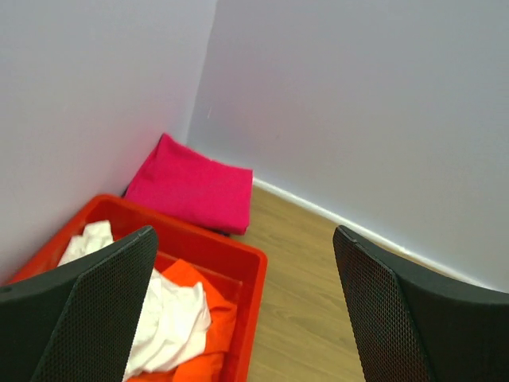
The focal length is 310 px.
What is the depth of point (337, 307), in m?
0.575
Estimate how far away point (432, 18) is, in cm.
52.6
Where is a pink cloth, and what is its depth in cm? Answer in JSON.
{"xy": [179, 183], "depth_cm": 60.6}
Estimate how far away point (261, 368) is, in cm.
44.8
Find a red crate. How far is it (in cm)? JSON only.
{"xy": [234, 267], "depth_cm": 52.0}
